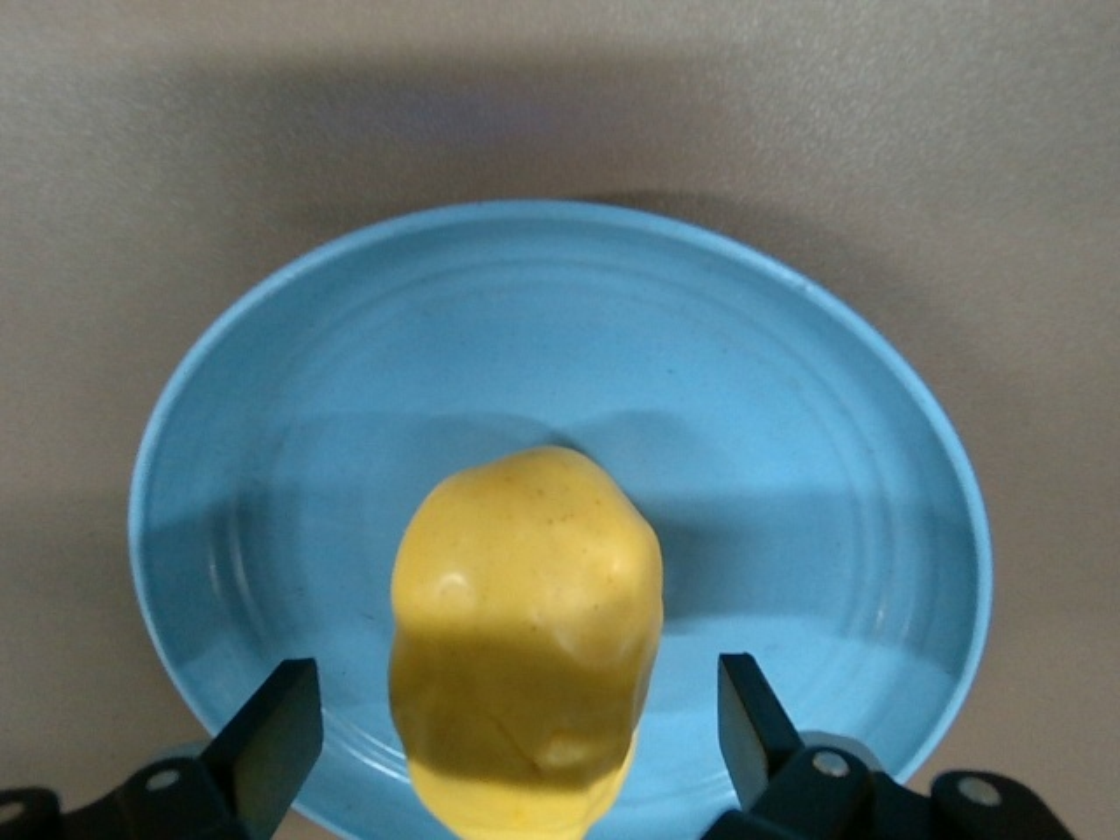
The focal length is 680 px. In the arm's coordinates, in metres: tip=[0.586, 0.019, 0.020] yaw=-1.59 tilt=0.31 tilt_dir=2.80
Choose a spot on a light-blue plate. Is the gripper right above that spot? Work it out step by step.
Light-blue plate: at (438, 342)
Going straight down, the gripper lands at: (519, 669)
Offset right in the image: about -0.018 m
Offset up in the image: about 0.077 m
Image right, in the arm's axes = (cos(yaw), sin(yaw)) = (cos(-1.59), sin(-1.59)) = (-0.019, -1.000)
Image up, in the arm's axes = (-sin(yaw), cos(yaw)) = (1.000, -0.019)
Move = offset right * image right + offset up * image up = -0.018 * (-0.019, -1.000) + 0.077 * (1.000, -0.019) = (0.077, 0.017) m
New position = tip + move = (0.586, 0.019) + (0.077, 0.017) = (0.663, 0.036) m
Distance to move = sqrt(0.077^2 + 0.017^2) = 0.079 m
Lined up (within 0.02 m)? 0.079 >= 0.02, so no
